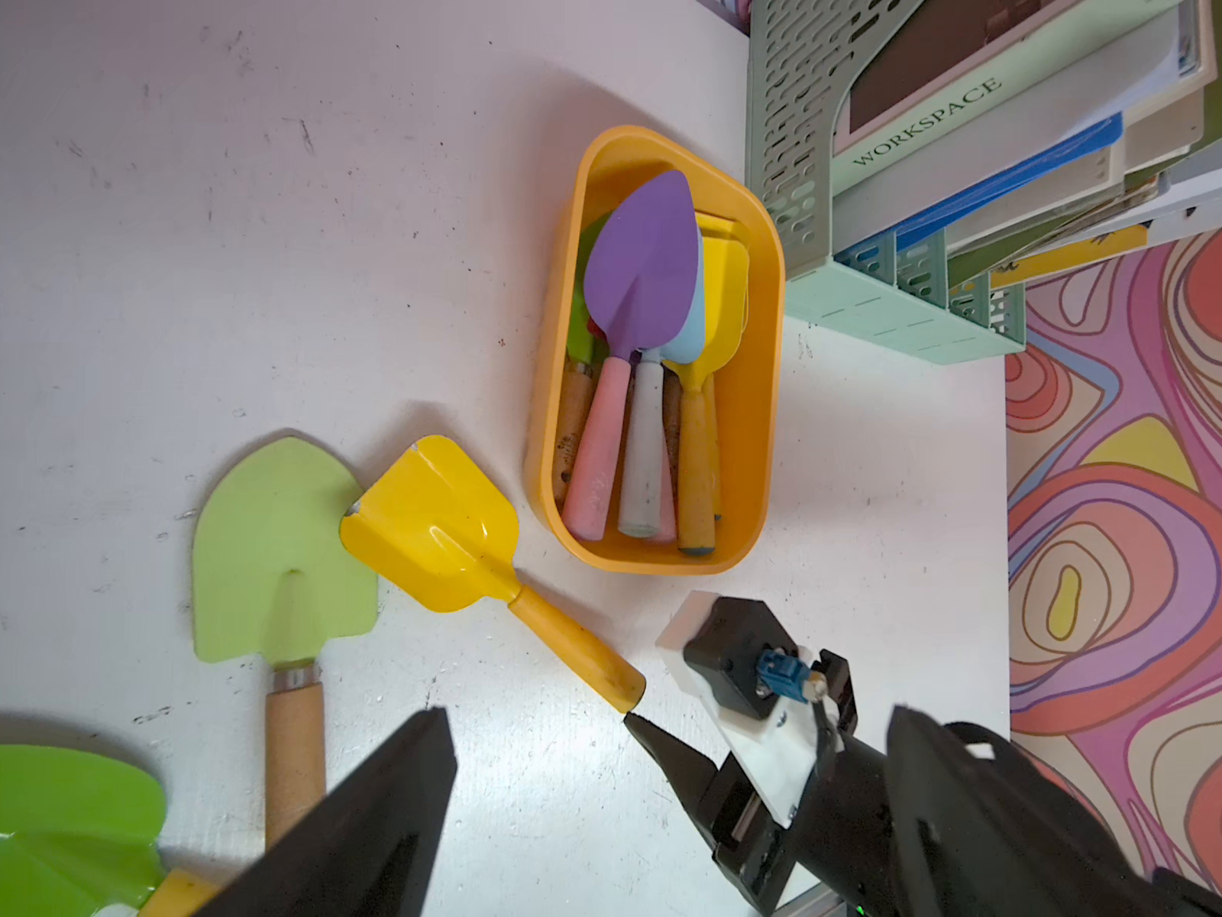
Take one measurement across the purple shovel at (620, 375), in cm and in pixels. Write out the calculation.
Actual span ≈ 21.2 cm
Edges: (588, 540), (661, 175)
Span in the image = √((661 − 588)² + (540 − 175)²) = 372 px
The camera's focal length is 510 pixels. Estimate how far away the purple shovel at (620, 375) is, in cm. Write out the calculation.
Distance from the camera = focal length × actual span / span in the image = 510 × 21.2 / 372 = 29.1 cm
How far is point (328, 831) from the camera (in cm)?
6.6
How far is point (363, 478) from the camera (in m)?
0.274
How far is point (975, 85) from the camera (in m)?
0.301
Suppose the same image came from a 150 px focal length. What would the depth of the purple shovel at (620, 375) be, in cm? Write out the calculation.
Distance from the camera = focal length × actual span / span in the image = 150 × 21.2 / 372 = 8.5 cm
